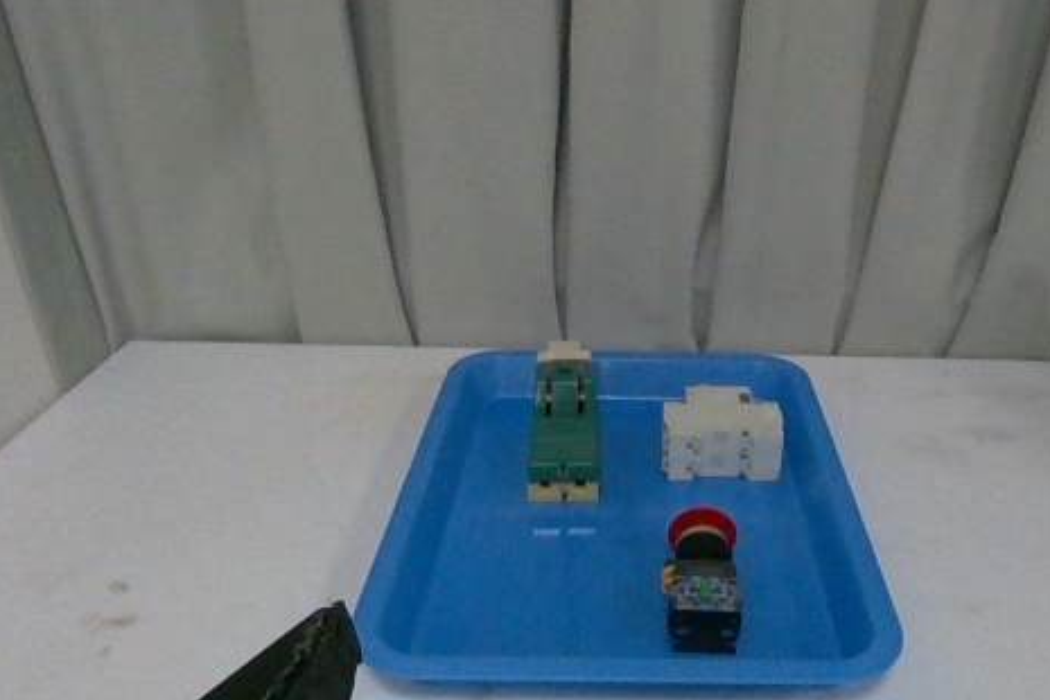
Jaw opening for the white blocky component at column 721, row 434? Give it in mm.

76 millimetres

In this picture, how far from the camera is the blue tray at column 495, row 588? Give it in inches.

19.5 inches

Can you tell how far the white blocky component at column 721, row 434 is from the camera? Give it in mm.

571 millimetres

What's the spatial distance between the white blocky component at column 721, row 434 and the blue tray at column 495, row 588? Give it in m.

0.173 metres

